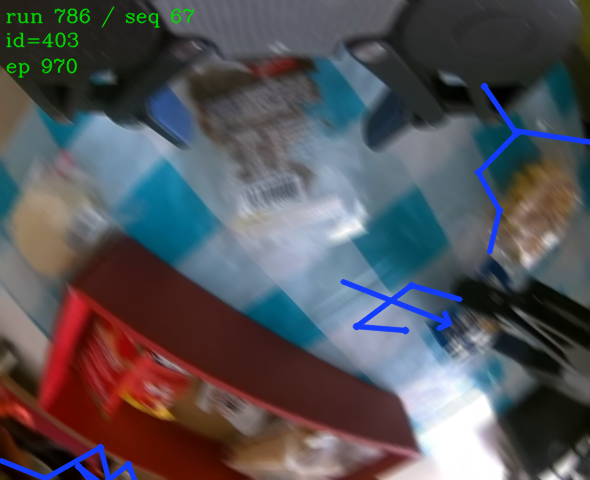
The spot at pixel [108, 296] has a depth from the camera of 133 mm.
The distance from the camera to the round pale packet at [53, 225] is 135 mm.
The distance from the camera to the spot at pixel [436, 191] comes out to 186 mm.
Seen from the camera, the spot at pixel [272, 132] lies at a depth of 165 mm.
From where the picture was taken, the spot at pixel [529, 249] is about 187 mm away.
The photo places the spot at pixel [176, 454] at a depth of 238 mm.
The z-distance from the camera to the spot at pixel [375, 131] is 114 mm.
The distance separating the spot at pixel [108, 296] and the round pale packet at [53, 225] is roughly 56 mm.
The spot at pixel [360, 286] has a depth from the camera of 208 mm.
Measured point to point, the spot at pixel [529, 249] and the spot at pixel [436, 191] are 96 mm apart.
